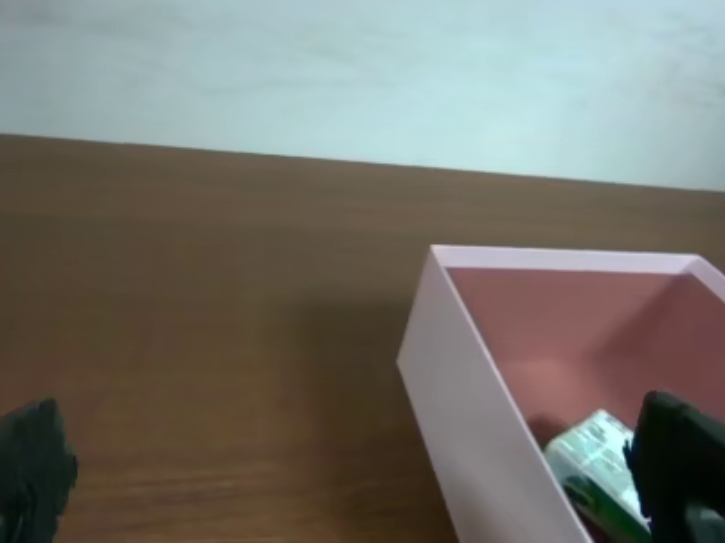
How far must the jaws travel forward to reach the level of the box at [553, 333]? 24.8 centimetres
The box is to the right of the end effector, true? True or false? true
